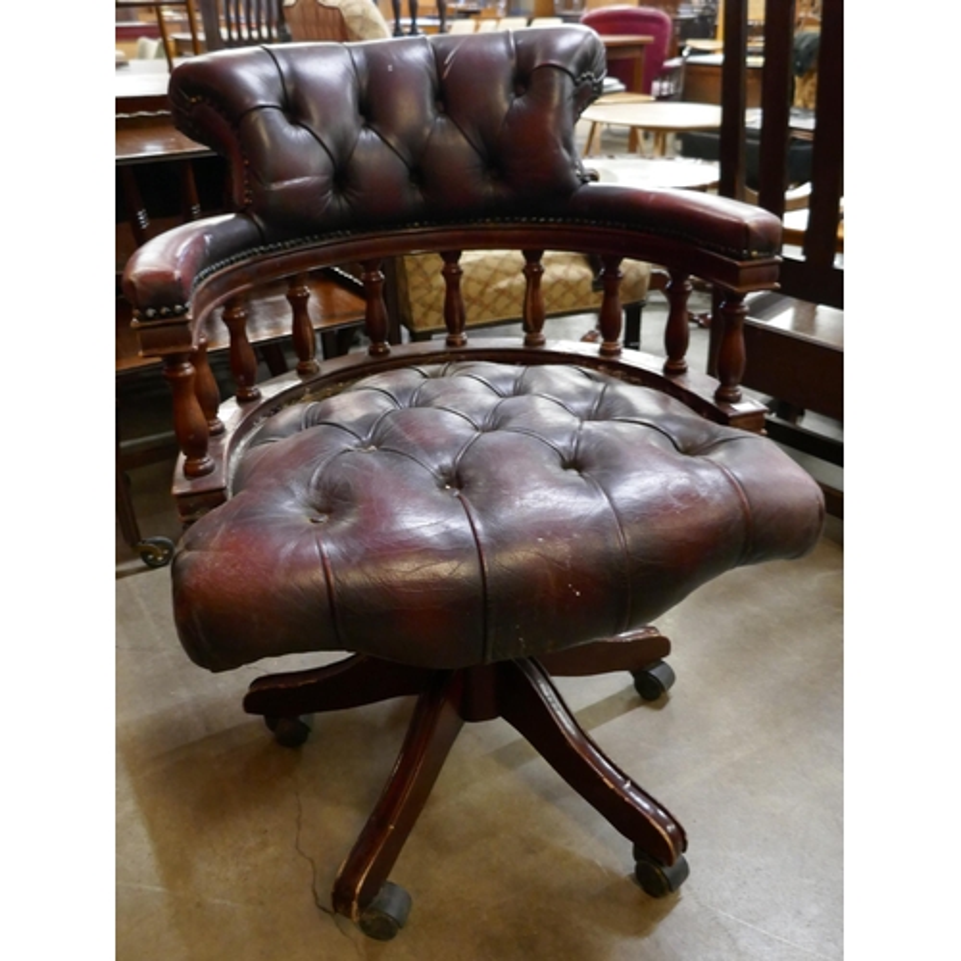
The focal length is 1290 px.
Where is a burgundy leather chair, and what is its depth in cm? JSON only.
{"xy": [454, 425], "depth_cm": 115.3}
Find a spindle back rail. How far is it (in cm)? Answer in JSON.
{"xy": [431, 223], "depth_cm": 137.7}
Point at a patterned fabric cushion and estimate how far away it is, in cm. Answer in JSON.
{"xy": [508, 287], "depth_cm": 210.5}
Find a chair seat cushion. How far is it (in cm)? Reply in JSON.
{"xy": [479, 517], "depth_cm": 102.8}
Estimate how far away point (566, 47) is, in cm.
133.8
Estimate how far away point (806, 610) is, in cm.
160.6
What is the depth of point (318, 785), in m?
1.372
